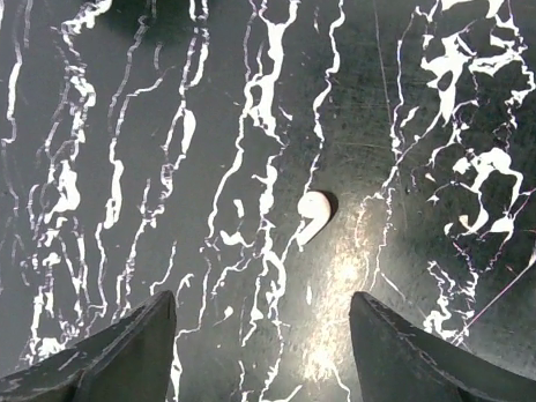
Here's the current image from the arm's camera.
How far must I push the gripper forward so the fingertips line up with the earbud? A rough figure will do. To be level with the earbud, the gripper must still advance 4 in.
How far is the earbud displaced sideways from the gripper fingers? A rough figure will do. To line the gripper up with the earbud, it needs to move 1 in to the right.
